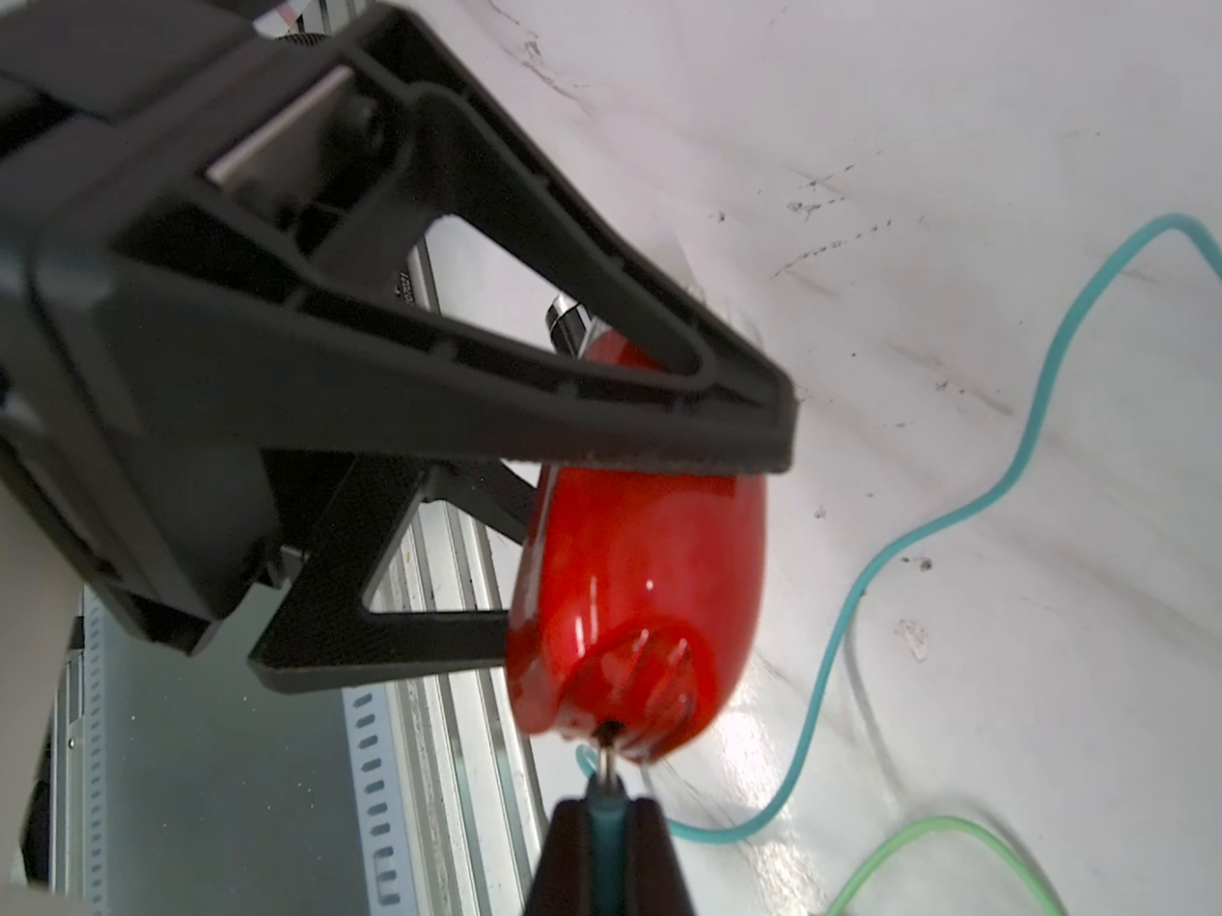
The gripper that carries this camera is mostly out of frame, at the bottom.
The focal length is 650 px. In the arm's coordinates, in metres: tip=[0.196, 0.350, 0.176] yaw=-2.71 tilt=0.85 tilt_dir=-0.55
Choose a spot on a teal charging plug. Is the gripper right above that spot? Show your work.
Teal charging plug: pixel (605, 856)
Where the gripper would land: (855, 720)
Gap right in the picture: about 0.006 m, ignoring height (the point only appears left of the landing spot because of the viewpoint)
Gap up in the picture: about 0.003 m
Picture right, in the arm's axes = (cos(yaw), sin(yaw)) = (cos(-2.71), sin(-2.71)) = (-0.908, -0.418)
Picture up, in the arm's axes = (-sin(yaw), cos(yaw)) = (0.418, -0.908)
Move = gap right * picture right + gap up * picture up = 0.006 * (-0.908, -0.418) + 0.003 * (0.418, -0.908) = (-0.004, -0.005) m
Goal = tip + move = (0.196, 0.350) + (-0.004, -0.005) = (0.192, 0.345) m
Length of the move = sqrt((-0.004)^2 + (-0.005)^2) = 0.006 m
Lined up (within 0.02 m)? 0.006 < 0.02, so yes
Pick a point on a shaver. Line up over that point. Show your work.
Shaver: pixel (641, 567)
Where the gripper would land: (855, 720)
Gap right in the picture: about 0.012 m, ignoring height (the point only appears left of the landing spot because of the viewpoint)
Gap up in the picture: about 0.038 m
Picture right, in the arm's axes = (cos(yaw), sin(yaw)) = (cos(-2.71), sin(-2.71)) = (-0.908, -0.418)
Picture up, in the arm's axes = (-sin(yaw), cos(yaw)) = (0.418, -0.908)
Move = gap right * picture right + gap up * picture up = 0.012 * (-0.908, -0.418) + 0.038 * (0.418, -0.908) = (0.005, -0.040) m
Goal = tip + move = (0.196, 0.350) + (0.005, -0.040) = (0.201, 0.310) m
Length of the move = sqrt(0.005^2 + (-0.040)^2) = 0.040 m
Lined up before moving (within 0.02 m)? 0.040 >= 0.02, so no
